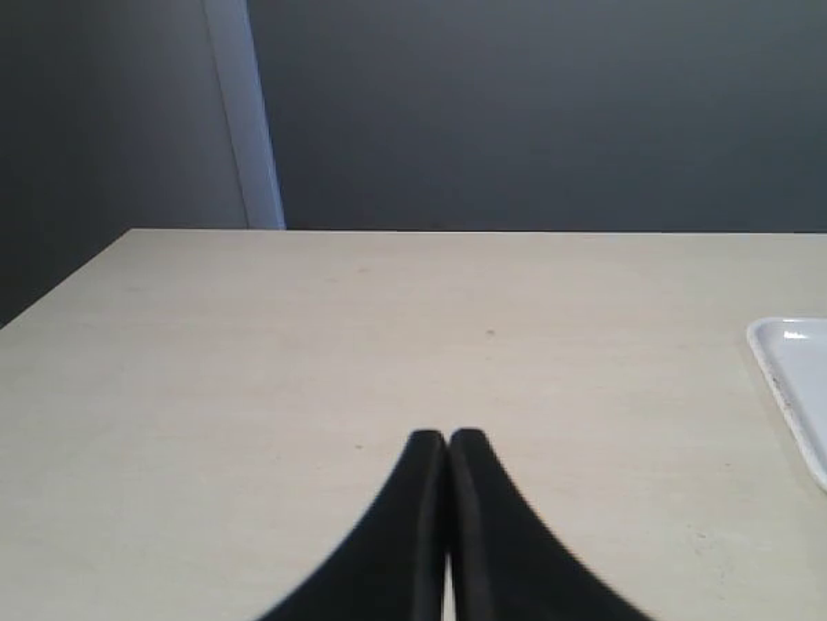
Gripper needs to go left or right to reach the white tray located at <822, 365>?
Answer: For the white tray located at <822, 365>, it's right.
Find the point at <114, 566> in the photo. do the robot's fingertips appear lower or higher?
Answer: The robot's fingertips are higher in the photo.
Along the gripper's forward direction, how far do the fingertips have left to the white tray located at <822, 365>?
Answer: The white tray located at <822, 365> is 323 mm ahead.
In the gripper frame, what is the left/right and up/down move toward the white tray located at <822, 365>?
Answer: To line the gripper up with the white tray located at <822, 365> in its own frame, it should move 260 mm right and 134 mm down.
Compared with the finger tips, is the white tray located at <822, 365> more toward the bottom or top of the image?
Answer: The white tray located at <822, 365> is nearer the top of the image than the finger tips.
